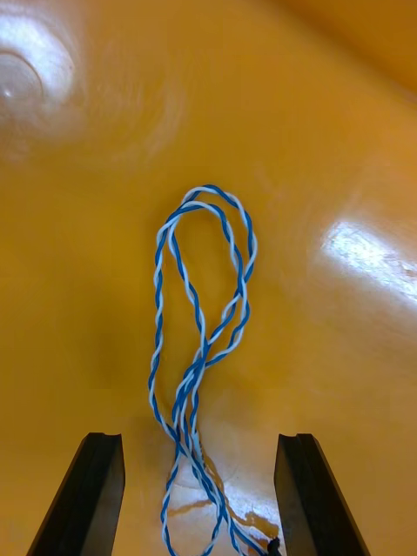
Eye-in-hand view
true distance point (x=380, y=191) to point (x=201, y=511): 13.2 cm
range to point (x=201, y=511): 13.2 cm
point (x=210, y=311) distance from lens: 11.2 cm
